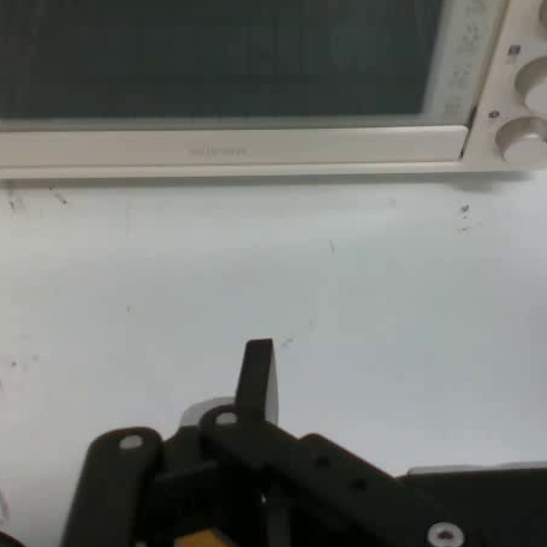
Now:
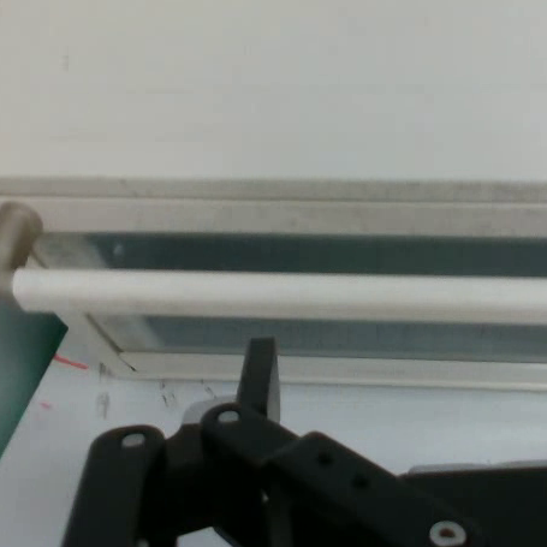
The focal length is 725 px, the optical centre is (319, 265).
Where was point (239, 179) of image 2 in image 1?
out of view
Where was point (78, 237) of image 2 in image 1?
out of view
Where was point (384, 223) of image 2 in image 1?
out of view
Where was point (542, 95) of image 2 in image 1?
out of view
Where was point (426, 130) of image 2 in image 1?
out of view
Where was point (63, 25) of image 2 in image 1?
out of view
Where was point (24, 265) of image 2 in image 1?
out of view
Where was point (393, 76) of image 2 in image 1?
out of view
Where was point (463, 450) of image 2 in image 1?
[312, 223]
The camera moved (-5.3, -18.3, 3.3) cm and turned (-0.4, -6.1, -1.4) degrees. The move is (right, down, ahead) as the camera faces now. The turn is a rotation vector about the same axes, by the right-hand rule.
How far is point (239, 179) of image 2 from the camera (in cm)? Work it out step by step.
Same point in image 1: out of view, so can't triangulate
Depth by eye ≈ 32.6 cm
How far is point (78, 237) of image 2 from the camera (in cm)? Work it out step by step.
Same point in image 1: out of view, so can't triangulate
Depth by eye ≈ 37.7 cm
